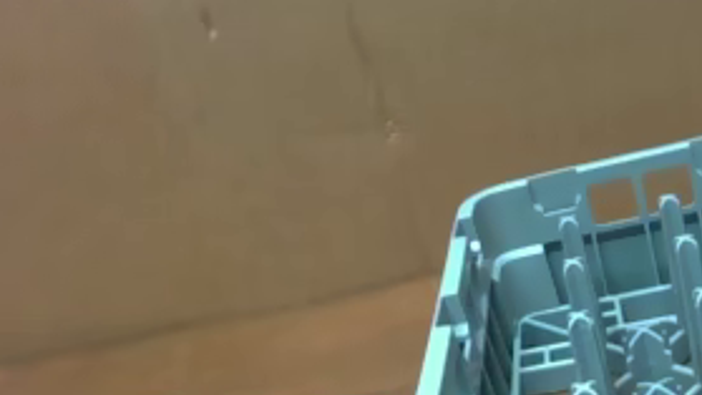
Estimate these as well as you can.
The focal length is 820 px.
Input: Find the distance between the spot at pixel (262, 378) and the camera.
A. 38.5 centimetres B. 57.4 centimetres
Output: B
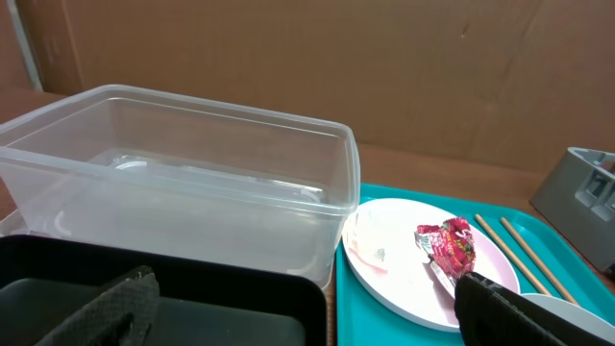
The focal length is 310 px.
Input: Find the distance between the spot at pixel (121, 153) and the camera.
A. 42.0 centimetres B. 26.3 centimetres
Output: A
